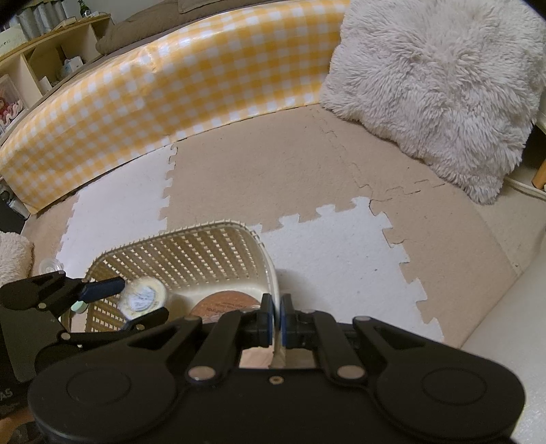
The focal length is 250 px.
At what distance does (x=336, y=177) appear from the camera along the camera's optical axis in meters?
0.34

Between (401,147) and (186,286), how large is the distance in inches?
13.96

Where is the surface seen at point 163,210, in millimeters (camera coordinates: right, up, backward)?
(-181, 42, -371)

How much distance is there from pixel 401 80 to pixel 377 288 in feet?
0.89

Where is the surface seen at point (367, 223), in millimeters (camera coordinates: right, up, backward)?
(106, 17, -292)

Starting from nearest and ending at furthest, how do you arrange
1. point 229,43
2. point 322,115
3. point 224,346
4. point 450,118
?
1. point 224,346
2. point 450,118
3. point 229,43
4. point 322,115

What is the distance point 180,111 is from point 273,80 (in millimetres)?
192

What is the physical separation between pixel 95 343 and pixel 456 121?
0.42 m

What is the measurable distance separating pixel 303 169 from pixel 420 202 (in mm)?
172

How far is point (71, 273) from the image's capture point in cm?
34.1

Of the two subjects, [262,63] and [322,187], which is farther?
[262,63]

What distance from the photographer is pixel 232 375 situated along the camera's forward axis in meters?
0.06

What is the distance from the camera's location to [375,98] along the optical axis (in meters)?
0.32

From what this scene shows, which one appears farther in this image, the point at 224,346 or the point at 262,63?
the point at 262,63

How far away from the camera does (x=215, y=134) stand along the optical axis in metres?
0.47

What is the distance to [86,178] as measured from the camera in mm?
477

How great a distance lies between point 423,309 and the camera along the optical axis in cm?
22.2

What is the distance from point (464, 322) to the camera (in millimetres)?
202

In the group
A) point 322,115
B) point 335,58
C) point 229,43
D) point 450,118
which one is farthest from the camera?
point 322,115

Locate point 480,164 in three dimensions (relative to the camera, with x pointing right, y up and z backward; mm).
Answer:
(263, 95, -244)

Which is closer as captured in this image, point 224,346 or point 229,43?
point 224,346

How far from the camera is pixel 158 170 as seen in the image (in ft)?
1.44

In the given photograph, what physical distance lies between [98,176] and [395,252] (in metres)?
0.64
